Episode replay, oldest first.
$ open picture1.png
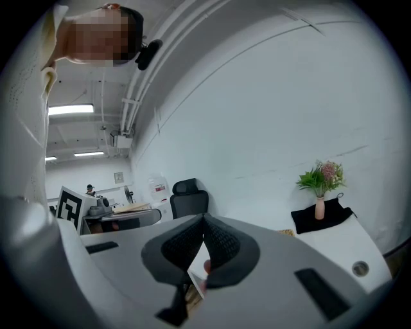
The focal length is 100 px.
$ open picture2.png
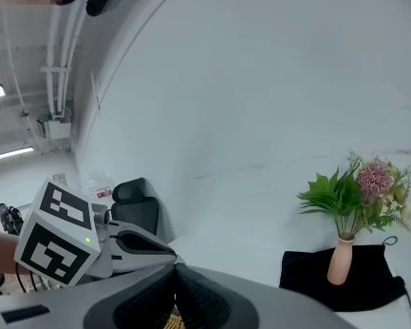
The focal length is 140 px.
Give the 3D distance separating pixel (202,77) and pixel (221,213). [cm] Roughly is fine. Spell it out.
fifty-eight centimetres
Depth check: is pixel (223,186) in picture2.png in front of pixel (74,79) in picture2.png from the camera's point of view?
yep
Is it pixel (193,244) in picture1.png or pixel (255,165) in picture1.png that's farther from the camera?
pixel (255,165) in picture1.png
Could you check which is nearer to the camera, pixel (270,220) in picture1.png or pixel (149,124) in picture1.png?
pixel (270,220) in picture1.png
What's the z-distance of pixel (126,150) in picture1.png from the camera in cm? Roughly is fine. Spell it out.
three hundred thirty-eight centimetres
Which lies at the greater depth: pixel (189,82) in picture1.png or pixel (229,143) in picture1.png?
pixel (189,82) in picture1.png
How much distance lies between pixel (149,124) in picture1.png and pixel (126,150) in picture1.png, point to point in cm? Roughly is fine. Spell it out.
two hundred sixty-one centimetres
